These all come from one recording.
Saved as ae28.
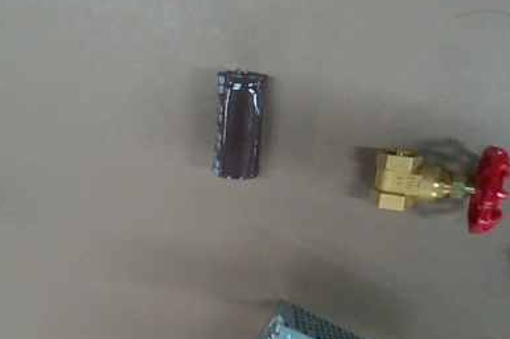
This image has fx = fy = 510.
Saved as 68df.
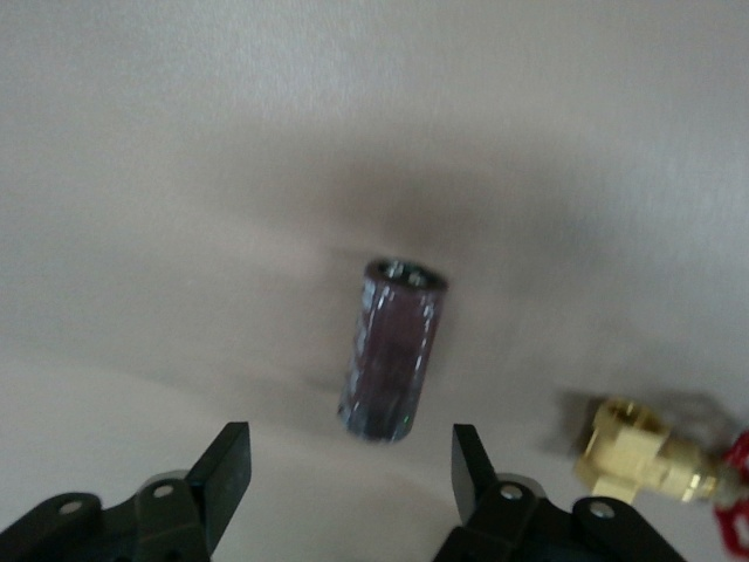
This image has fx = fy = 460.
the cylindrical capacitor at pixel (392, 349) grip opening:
27 mm
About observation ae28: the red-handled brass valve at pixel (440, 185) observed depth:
304 mm
